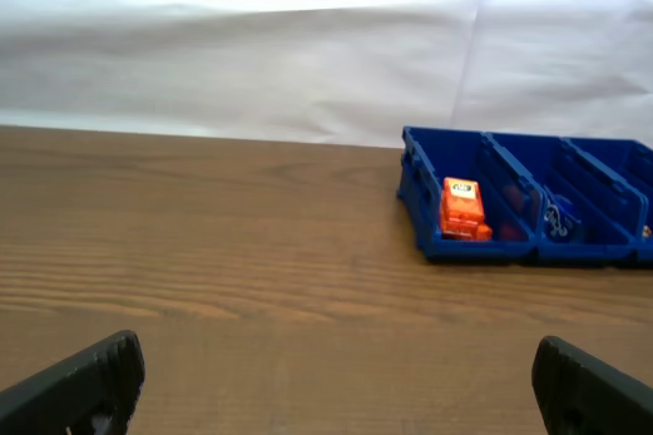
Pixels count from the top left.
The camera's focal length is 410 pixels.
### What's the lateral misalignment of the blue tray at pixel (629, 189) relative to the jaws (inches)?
10.4 inches to the right

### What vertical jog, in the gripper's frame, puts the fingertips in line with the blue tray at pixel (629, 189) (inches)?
3.1 inches down

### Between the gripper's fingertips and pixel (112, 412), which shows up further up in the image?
The gripper's fingertips

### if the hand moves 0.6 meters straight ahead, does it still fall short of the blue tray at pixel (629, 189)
No

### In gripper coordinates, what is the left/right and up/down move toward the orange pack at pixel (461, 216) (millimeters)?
112 millimeters to the right; 110 millimeters down

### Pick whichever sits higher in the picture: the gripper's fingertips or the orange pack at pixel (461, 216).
The orange pack at pixel (461, 216)

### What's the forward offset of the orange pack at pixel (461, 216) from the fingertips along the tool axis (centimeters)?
29.4 centimeters

